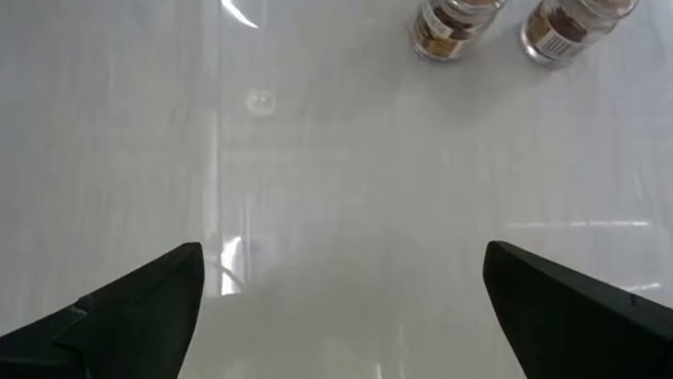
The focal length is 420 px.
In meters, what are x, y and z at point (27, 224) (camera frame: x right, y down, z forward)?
(-0.168, 0.019, 0.219)

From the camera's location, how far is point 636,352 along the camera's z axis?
0.223 ft

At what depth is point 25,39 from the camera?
24.2cm

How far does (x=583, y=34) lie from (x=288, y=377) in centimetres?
25.0

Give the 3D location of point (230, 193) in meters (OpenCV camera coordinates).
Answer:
(-0.060, 0.002, 0.236)

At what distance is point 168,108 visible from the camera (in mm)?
243

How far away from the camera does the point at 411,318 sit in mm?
233

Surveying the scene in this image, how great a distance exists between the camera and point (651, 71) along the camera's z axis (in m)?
0.288

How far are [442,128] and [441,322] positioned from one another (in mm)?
114

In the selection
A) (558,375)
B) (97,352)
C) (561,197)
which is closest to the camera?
(97,352)

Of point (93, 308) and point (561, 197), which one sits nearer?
point (93, 308)

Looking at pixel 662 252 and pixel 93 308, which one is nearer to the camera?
pixel 93 308

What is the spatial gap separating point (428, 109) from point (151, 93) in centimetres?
16.7

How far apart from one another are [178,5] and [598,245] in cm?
29.4

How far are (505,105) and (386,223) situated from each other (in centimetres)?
10.8

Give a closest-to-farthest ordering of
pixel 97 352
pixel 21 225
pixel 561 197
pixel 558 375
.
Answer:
1. pixel 97 352
2. pixel 558 375
3. pixel 21 225
4. pixel 561 197

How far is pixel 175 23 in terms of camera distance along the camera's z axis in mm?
256

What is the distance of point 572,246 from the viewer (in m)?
0.253

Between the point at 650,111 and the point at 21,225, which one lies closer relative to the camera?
the point at 21,225

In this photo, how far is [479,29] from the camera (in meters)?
0.240

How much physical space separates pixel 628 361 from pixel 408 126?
0.200 metres

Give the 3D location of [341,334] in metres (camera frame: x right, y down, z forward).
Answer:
(0.002, 0.078, 0.226)

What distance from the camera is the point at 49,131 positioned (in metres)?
0.232
